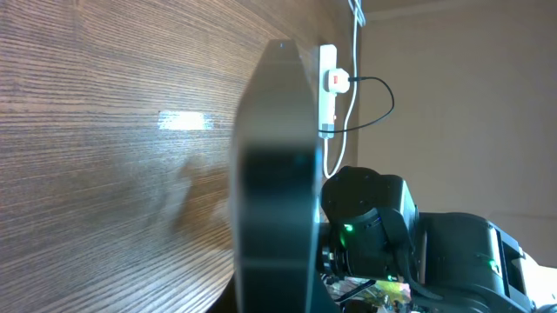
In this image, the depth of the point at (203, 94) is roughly 0.308 m.
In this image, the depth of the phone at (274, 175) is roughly 0.051 m.
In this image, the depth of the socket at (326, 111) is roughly 0.618 m.
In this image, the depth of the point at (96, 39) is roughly 0.206 m.
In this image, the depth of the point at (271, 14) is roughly 0.423 m.
